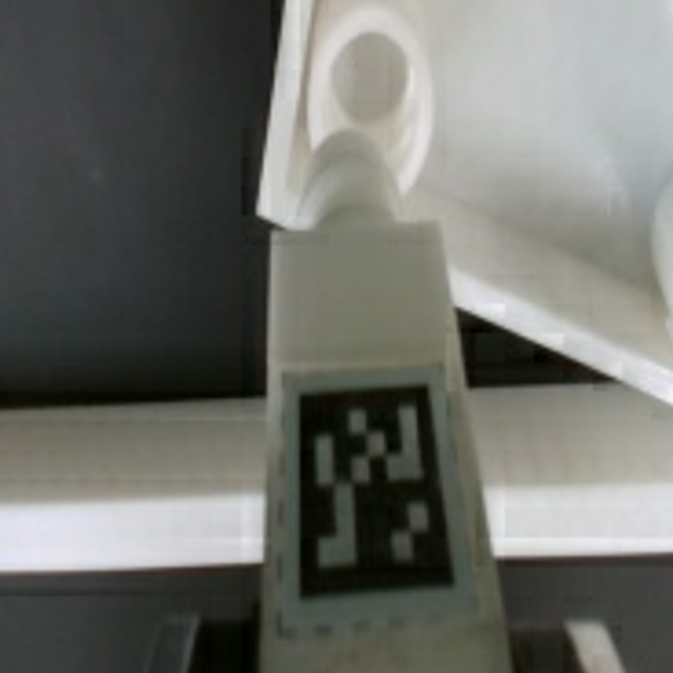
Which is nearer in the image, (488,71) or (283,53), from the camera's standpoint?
(283,53)

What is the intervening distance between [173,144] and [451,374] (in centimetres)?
13.4

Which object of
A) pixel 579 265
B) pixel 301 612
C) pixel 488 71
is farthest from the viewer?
pixel 579 265

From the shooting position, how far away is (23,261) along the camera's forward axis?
0.207 m

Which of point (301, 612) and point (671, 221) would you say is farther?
point (671, 221)

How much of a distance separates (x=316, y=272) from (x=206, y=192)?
0.378 ft

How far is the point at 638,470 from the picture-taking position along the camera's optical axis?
20.0 centimetres

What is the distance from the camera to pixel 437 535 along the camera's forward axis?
7.1 centimetres

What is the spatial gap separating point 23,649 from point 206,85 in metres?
0.201

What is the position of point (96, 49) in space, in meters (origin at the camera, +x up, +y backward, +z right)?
(0.050, -0.179, -0.074)

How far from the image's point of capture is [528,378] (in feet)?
0.717

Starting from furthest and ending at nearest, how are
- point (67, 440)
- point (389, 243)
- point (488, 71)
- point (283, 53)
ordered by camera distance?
point (67, 440) > point (488, 71) > point (283, 53) > point (389, 243)

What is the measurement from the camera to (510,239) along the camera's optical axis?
0.188m

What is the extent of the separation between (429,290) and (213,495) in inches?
5.45

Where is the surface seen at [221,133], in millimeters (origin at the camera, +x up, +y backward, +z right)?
(37, -188, -37)

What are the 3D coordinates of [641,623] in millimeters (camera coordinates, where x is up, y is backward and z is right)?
(-74, -265, 140)

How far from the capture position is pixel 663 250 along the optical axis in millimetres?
184

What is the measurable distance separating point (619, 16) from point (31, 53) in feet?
0.580

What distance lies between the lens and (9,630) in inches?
11.00

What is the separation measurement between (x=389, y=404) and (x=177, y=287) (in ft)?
0.478

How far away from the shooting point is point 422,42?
0.485ft

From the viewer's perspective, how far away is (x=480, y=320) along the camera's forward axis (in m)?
0.210

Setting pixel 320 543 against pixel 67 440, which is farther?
pixel 67 440
